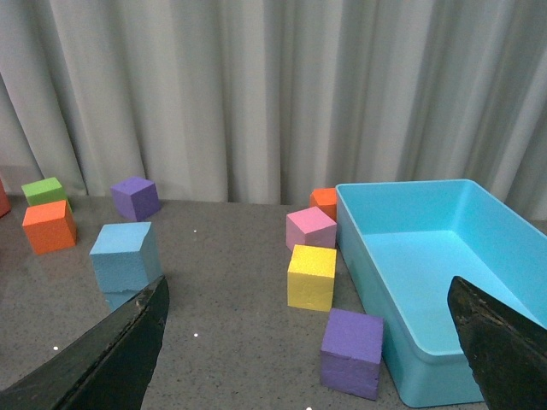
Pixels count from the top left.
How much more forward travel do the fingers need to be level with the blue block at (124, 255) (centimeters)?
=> ~23.0 cm
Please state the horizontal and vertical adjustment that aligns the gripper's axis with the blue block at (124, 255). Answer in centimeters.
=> left 17.8 cm, then down 16.9 cm
